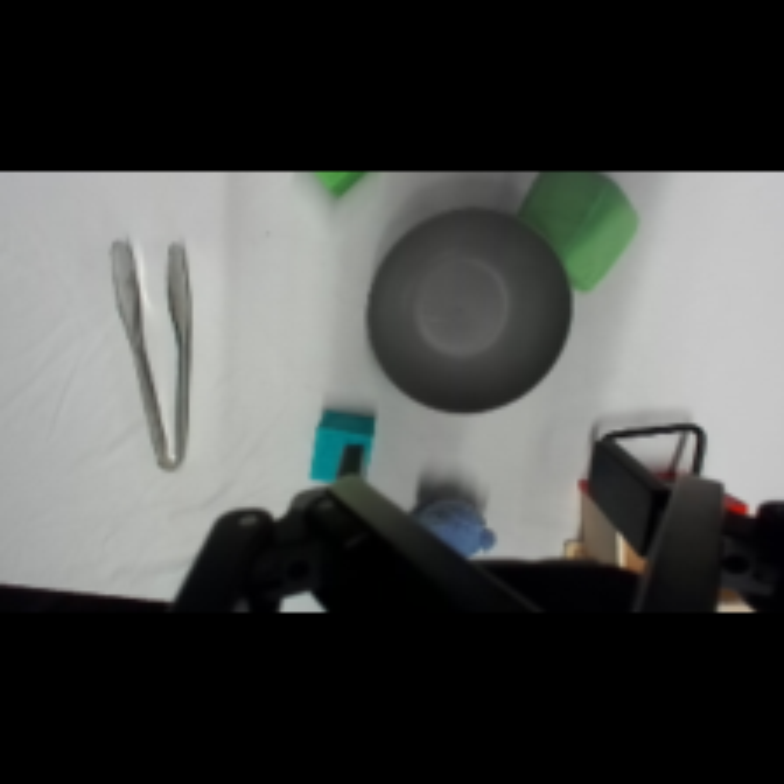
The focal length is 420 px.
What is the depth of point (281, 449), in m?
0.467
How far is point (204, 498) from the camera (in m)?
0.484
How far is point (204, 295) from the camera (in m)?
0.422
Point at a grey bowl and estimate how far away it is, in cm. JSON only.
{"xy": [470, 313], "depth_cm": 42.0}
